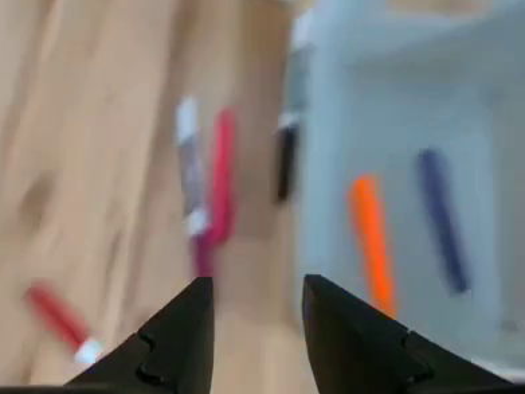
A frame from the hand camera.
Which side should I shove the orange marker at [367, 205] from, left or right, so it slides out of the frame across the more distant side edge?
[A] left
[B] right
B
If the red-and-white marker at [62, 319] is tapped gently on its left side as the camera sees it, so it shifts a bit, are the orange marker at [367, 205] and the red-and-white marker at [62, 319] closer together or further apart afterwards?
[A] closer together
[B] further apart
A
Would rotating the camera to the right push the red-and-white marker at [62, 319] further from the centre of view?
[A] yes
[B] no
A
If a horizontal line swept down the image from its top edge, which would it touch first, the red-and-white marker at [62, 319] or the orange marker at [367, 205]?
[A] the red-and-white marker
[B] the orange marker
B
